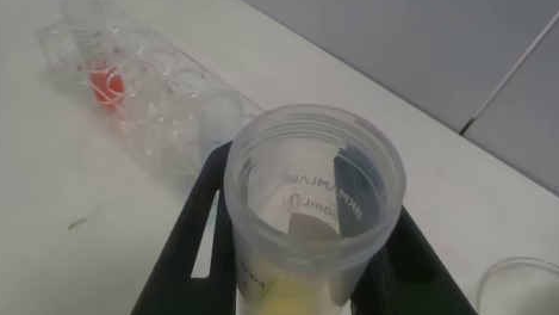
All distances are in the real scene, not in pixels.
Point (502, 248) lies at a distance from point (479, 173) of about 8.0 centimeters.
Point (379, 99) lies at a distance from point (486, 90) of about 10.6 centimeters.
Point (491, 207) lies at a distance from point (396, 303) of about 35.3 centimeters.
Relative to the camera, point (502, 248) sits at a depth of 35.2 centimeters.
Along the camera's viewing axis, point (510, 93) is 36.9 centimeters out.
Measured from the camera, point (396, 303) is 7.4 centimeters away.
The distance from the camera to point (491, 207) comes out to 37.7 centimeters.
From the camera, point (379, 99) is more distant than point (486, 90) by 6.5 centimeters.
